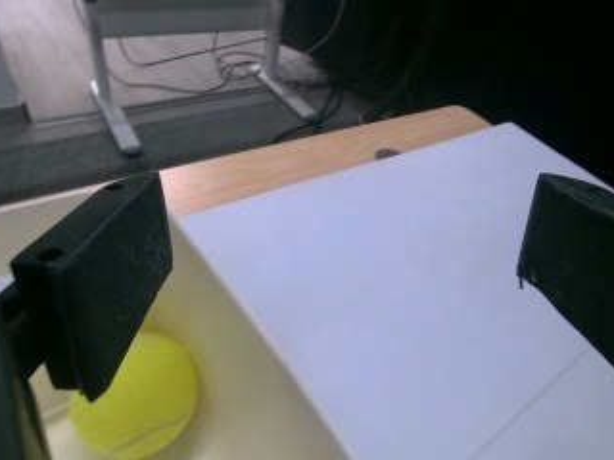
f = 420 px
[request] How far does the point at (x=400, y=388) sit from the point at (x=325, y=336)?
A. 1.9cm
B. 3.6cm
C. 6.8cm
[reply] C. 6.8cm
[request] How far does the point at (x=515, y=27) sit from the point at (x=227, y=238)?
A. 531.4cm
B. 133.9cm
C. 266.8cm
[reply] B. 133.9cm
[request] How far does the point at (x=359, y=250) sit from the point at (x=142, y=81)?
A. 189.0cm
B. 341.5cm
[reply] A. 189.0cm
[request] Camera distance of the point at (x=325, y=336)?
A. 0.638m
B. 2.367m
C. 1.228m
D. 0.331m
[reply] D. 0.331m
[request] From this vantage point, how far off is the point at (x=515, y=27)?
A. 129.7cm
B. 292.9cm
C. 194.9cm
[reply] A. 129.7cm
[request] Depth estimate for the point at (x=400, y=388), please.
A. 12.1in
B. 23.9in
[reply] A. 12.1in
